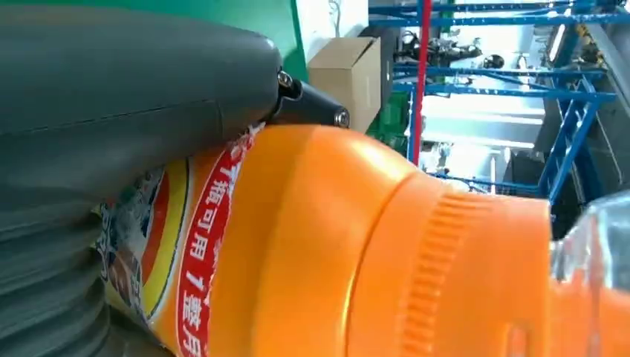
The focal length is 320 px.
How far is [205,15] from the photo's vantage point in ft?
1.504

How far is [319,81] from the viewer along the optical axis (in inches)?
30.98
